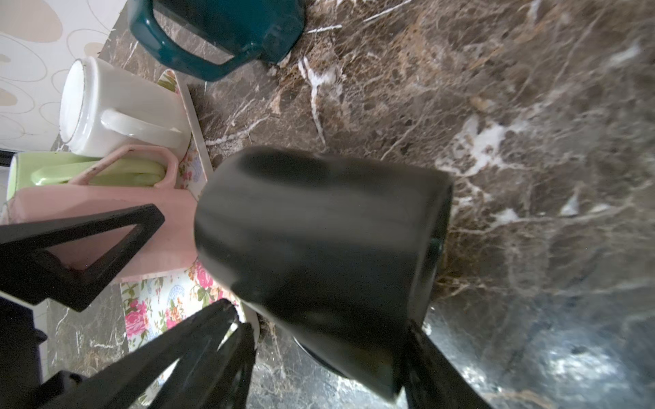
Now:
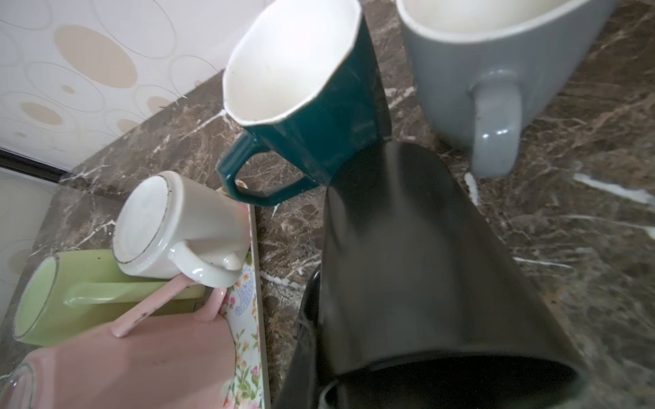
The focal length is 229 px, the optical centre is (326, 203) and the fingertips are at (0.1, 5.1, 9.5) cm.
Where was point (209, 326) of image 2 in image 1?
[171, 192]
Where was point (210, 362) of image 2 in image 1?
[175, 213]
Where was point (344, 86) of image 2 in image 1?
out of view
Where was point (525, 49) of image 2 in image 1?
out of view
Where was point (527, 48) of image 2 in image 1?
out of view
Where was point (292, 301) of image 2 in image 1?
[232, 150]
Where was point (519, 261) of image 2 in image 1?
[387, 12]
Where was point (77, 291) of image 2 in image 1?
[40, 173]
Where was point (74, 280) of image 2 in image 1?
[35, 167]
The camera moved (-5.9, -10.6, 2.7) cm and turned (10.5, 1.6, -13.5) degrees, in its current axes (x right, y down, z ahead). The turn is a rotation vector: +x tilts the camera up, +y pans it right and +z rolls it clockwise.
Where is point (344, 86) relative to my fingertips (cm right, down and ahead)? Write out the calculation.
Same point in image 1: out of view, so can't triangulate
Estimated depth: about 10.5 cm
Right of the camera: about 0.8 cm
Down from the camera: about -5.0 cm
Offset = (right, down, depth) - fingertips = (0.8, -5.0, 10.5) - (0.1, 5.1, 9.5) = (0.7, -10.1, 1.0) cm
Between the fingers? no
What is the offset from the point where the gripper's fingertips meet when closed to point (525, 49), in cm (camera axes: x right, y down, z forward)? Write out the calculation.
Same point in image 1: out of view, so can't triangulate
Estimated depth: about 8.2 cm
Right of the camera: about 7.2 cm
Down from the camera: about -5.2 cm
Offset = (right, down, depth) - fingertips = (7.2, -5.2, 8.2) - (0.1, 5.1, 9.5) = (7.1, -10.3, -1.3) cm
Between the fingers? no
